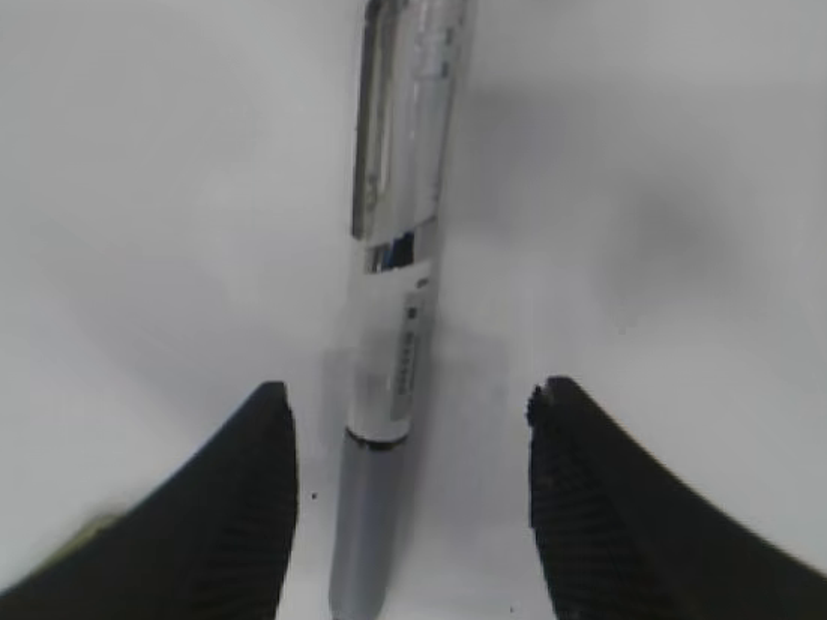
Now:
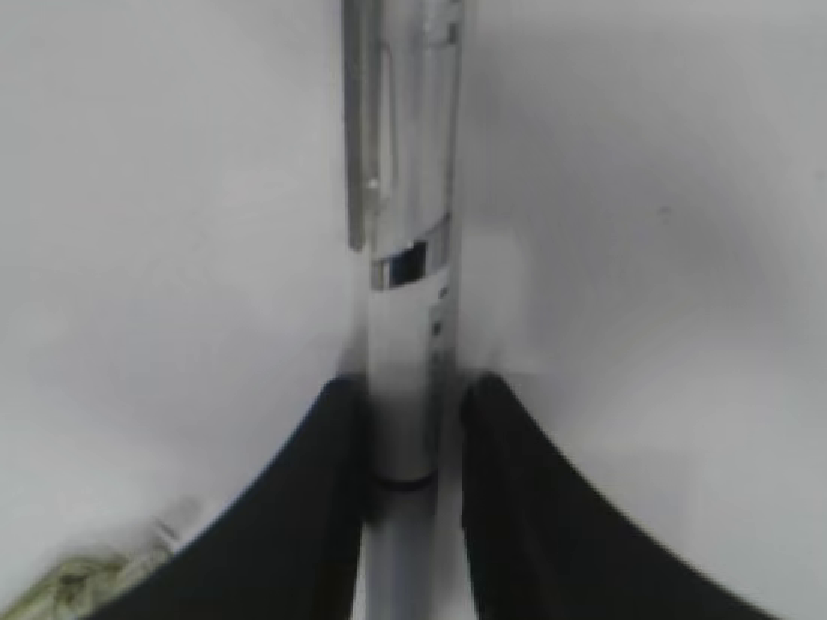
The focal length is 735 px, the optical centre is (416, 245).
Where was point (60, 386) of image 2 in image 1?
[105, 362]
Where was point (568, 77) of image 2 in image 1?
[532, 117]
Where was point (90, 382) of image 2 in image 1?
[130, 359]
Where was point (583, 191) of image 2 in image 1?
[543, 209]
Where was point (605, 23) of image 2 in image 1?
[562, 76]
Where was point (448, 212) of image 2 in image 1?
[433, 215]
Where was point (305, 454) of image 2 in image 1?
on the gripper
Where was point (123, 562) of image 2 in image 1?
hidden
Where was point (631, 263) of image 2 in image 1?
[582, 269]
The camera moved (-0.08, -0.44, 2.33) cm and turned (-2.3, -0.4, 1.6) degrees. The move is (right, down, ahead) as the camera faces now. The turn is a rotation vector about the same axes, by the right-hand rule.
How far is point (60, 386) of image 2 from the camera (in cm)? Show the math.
In image 1: (105, 362)
Lens distortion: small
Without the rotation = (105, 362) rotated by (2.3, 0.4, -1.6) degrees = (116, 340)
Parallax in x = 116 - 60 = 56 px
Pixels from centre = 116 - 416 = -300 px
Depth = (focal length · move right - pixels from centre · move ahead) / parallax = (735 · (-0.08) - (-300) · 2.33) / 56 = (-58.8 - (-699)) / 56 = 640.2 / 56 = 11.4 cm
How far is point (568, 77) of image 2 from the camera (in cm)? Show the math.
In image 1: (532, 117)
Lens distortion: small
Without the rotation = (532, 117) rotated by (2.3, 0.4, -1.6) degrees = (534, 83)
Parallax in x = 534 - 568 = -34 px
Pixels from centre = 534 - 416 = 118 px
Depth = (focal length · move right - pixels from centre · move ahead) / parallax = (735 · (-0.08) - 118 · 2.33) / (-34) = (-58.8 - 274.94) / (-34) = -333.74 / (-34) = 9.8 cm
